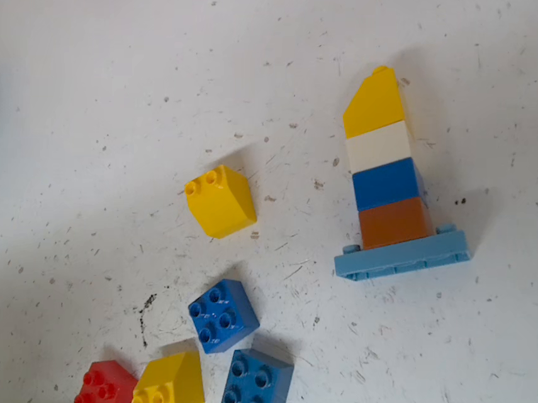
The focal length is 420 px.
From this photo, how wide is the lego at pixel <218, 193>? 1.6 in
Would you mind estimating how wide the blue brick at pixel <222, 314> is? 1.4 in
